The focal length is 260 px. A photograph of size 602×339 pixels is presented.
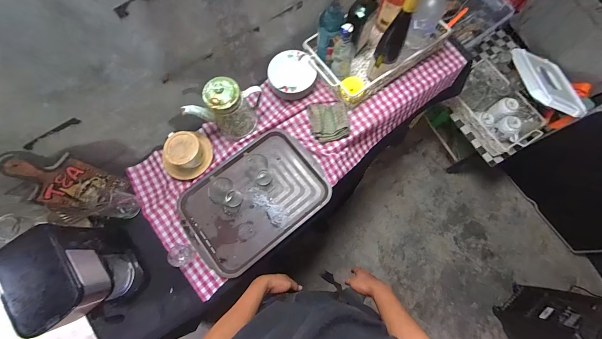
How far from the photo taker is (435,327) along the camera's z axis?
4.444 ft

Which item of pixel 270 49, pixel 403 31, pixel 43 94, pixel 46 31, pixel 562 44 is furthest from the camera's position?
pixel 562 44

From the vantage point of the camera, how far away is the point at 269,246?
756 mm

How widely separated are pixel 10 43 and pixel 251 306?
65.0 centimetres

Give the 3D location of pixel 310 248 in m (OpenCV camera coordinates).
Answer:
(0.051, 0.427, 1.413)

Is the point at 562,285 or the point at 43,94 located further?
the point at 562,285

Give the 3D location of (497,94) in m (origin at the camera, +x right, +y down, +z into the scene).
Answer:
(0.820, -0.314, 1.088)

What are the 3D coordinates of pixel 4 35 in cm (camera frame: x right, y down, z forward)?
(-48.1, -21.6, 42.1)

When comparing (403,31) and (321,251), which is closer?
(403,31)

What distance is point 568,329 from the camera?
102.4 centimetres

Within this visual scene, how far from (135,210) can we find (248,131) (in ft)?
1.407

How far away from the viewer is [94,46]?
0.513 meters

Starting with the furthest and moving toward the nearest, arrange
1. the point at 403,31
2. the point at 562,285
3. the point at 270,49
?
the point at 562,285
the point at 270,49
the point at 403,31

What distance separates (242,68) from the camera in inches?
32.06

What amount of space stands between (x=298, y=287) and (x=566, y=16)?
1585mm

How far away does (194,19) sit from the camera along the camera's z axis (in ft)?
1.921

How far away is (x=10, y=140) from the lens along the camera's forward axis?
54.3cm

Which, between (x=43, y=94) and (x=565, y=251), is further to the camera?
(x=565, y=251)

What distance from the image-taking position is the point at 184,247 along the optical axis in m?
0.758

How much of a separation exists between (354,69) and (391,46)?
0.191 metres

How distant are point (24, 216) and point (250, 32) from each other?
0.733 m

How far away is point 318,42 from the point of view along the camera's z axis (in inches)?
32.01

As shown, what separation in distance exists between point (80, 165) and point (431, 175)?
5.521 feet
